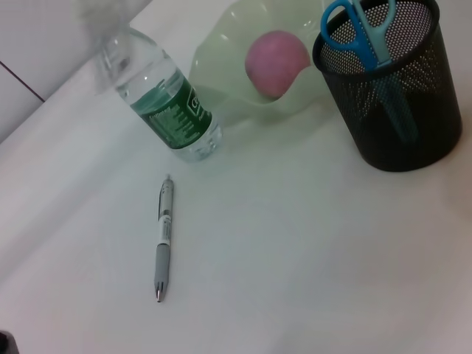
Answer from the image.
From the camera, how far is the bottle at x=151, y=84?
Answer:
40.8 cm
What distance is the scissors at x=359, y=46 from the camera at?
Answer:
31.5 cm
Determine whether the bottle at x=151, y=84 is narrower than 2.5 cm. Answer yes or no.
Answer:
no
how long the bottle at x=151, y=84 in real life
Answer:
14.6 cm
Distance of the bottle at x=151, y=84 relative to the silver pen at x=166, y=197?
Answer:
11.6 cm
